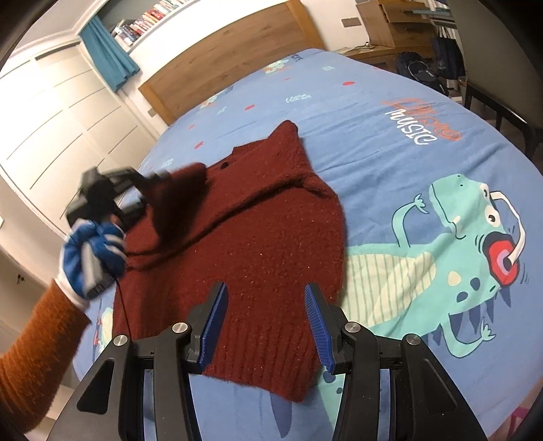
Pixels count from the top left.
(1) Which is the more faraway one, the spot at pixel [97, 200] or the spot at pixel [248, 159]?
Options: the spot at pixel [97, 200] | the spot at pixel [248, 159]
Solution: the spot at pixel [248, 159]
(2) Depth estimate for the spot at pixel [328, 129], please.
Options: 38.8 cm | 74.5 cm | 142.9 cm
Solution: 38.8 cm
(3) So how far away from us is the spot at pixel [361, 289] in this picture?
Options: 57.1 cm | 33.2 cm | 19.3 cm | 11.2 cm
Solution: 19.3 cm
(4) what is distance of the spot at pixel [358, 66] to the camera
Options: 119.1 cm | 58.6 cm
Solution: 58.6 cm
(5) What's the camera's distance to the spot at pixel [147, 332]?
Options: 13.7 cm | 19.8 cm | 28.6 cm
Solution: 28.6 cm
(6) Estimate the real-world distance between the spot at pixel [97, 200] and the spot at pixel [147, 332].
Options: 11.3 cm | 22.9 cm | 5.6 cm | 2.7 cm
Solution: 22.9 cm
